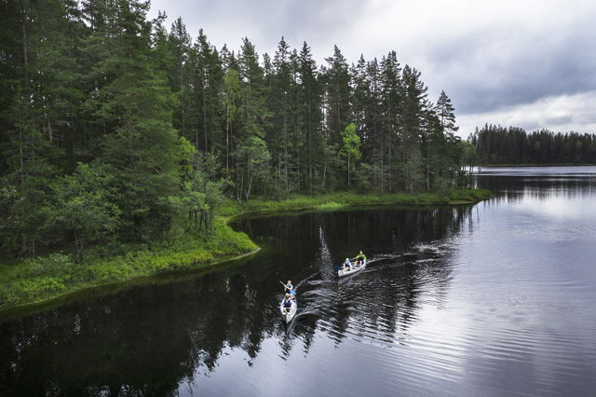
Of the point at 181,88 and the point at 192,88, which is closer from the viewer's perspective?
the point at 181,88

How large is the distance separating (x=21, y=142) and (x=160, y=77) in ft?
52.5

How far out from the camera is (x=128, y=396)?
14.1 metres

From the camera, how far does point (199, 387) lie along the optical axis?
48.6 feet

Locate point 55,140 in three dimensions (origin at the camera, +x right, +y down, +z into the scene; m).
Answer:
(-22.46, -5.39, 31.48)

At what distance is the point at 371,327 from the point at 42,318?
20.2 m

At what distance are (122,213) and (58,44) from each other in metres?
15.6

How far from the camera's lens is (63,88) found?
27.5m

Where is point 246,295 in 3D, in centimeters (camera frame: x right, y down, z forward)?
(-383, 721, 2519)

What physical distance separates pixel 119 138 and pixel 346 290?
24.4 m

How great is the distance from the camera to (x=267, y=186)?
68.3m

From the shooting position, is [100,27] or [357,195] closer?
[100,27]

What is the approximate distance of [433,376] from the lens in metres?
15.4

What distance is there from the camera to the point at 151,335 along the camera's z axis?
19.2 metres

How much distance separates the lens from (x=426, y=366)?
16078 mm

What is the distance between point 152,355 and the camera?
675 inches

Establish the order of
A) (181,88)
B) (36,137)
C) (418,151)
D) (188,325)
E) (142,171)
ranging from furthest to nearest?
(418,151) → (181,88) → (142,171) → (36,137) → (188,325)

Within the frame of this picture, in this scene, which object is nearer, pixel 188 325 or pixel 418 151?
pixel 188 325

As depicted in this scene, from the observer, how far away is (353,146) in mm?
77375

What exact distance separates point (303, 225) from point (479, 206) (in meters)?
40.2

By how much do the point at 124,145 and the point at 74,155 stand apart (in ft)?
16.3

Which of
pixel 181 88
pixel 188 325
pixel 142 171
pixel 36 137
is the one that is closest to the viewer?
pixel 188 325

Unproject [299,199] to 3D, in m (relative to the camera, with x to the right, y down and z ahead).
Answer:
(0.28, 0.28, 69.31)
